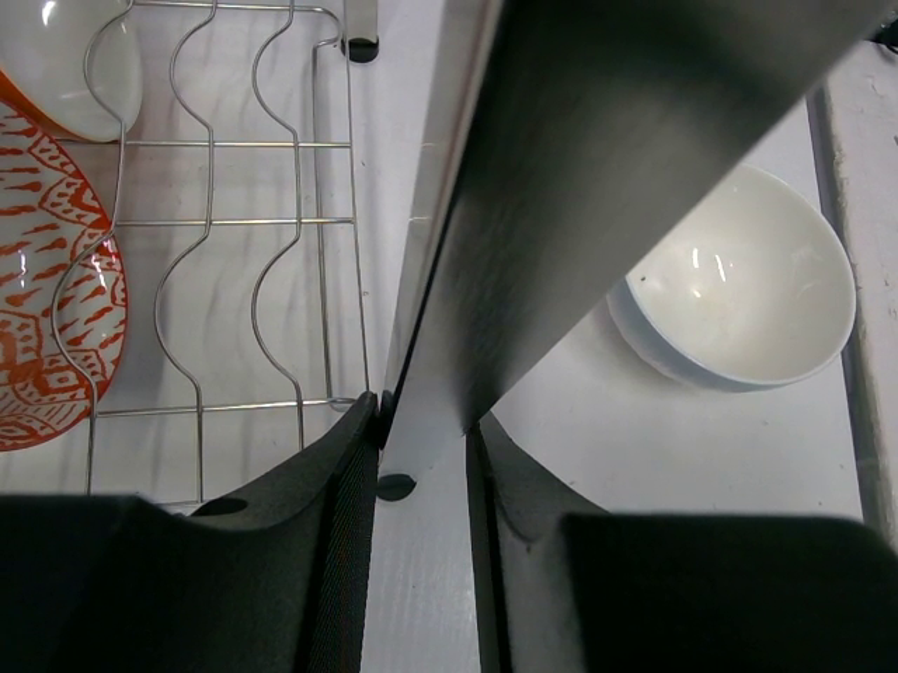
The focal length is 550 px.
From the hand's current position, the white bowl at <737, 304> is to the right.
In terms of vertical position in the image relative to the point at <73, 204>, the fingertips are further down.
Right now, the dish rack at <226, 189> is 21 centimetres from the gripper tips.
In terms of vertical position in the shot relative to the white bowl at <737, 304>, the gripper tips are further down.
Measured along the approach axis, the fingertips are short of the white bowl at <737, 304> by 13 centimetres.
